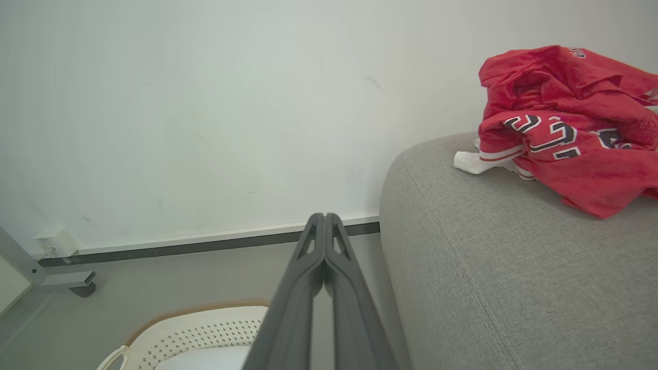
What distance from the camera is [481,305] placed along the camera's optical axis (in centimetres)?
21.8

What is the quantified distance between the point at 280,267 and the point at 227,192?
0.259m

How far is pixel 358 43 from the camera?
503 millimetres

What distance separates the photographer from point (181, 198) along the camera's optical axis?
2.354 ft

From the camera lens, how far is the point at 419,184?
0.381m

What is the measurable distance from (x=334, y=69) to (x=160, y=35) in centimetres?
36.2

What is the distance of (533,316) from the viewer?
0.618 feet

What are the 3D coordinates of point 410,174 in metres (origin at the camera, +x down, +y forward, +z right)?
(-0.050, 0.412, 0.139)

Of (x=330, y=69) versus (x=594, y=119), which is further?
(x=330, y=69)

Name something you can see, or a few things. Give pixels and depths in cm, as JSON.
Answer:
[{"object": "grey woven seat", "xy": [488, 278], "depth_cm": 22.8}]

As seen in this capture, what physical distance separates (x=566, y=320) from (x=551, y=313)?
0.010m

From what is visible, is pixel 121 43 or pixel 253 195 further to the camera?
pixel 253 195

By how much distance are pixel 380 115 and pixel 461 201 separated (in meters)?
0.344

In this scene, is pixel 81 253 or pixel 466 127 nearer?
pixel 466 127

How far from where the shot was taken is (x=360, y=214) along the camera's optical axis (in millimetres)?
748

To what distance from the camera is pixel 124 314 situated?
667 mm

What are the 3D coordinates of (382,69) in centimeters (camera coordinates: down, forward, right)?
(-28.8, 52.9, 11.9)

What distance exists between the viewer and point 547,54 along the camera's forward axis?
24.3 cm
